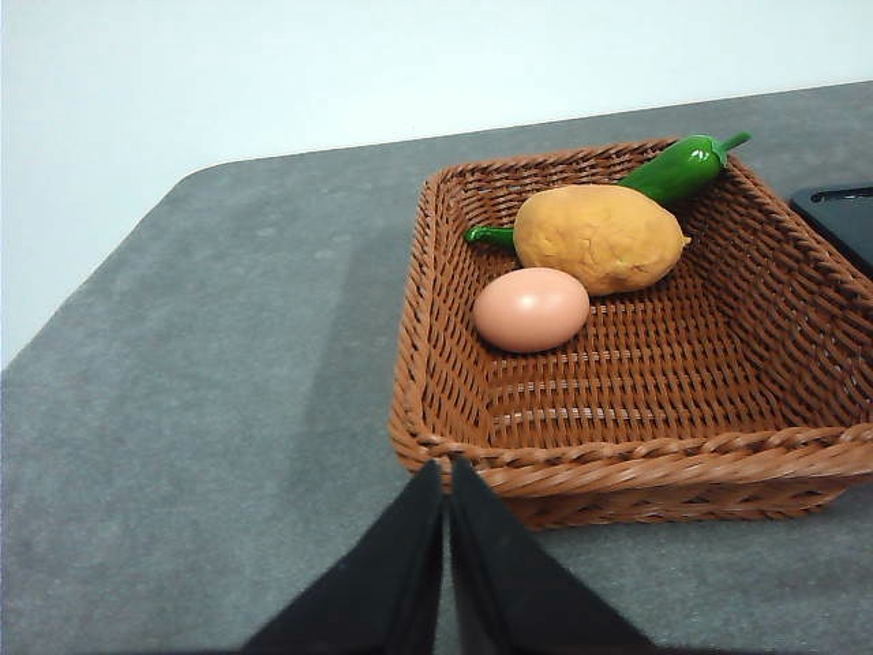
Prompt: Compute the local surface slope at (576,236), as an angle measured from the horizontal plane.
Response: 58°

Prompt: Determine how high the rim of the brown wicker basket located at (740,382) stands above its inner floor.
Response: 2.1 in

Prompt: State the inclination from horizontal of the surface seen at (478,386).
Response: 63°

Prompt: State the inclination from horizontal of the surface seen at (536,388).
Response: 1°

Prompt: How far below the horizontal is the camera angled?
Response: 33°

